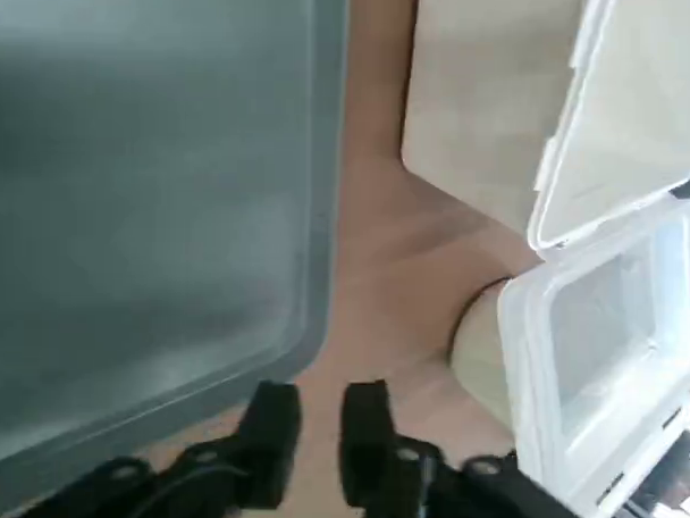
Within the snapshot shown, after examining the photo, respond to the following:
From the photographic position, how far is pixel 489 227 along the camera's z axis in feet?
1.277

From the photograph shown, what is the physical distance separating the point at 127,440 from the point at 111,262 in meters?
0.108

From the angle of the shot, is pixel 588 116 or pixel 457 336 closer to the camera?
pixel 588 116

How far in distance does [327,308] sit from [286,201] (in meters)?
0.082

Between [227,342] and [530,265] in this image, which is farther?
[530,265]

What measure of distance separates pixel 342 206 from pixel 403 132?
58 mm

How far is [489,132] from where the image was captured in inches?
8.31

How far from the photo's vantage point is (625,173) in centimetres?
31.5

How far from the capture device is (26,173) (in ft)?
0.535

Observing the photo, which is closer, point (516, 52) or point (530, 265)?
point (516, 52)

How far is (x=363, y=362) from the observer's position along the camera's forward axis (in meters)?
0.365

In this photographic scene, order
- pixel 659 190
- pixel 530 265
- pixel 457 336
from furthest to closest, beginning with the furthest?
pixel 530 265 → pixel 457 336 → pixel 659 190

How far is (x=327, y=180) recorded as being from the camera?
244 mm

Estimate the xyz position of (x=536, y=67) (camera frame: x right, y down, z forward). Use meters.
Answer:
(0.080, -0.080, 0.182)

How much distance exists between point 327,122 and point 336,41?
0.038 meters

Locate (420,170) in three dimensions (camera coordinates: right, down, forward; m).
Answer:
(0.046, -0.053, 0.267)

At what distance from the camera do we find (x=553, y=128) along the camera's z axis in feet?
0.599

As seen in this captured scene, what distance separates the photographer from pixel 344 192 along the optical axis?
26.8cm

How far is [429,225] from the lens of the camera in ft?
1.097

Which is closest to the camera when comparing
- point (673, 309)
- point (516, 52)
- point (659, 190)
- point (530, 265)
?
point (516, 52)

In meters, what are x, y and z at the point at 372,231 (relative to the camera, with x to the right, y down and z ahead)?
(0.019, -0.019, 0.299)

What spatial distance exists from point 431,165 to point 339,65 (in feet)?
0.253

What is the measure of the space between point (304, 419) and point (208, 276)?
17.5 cm
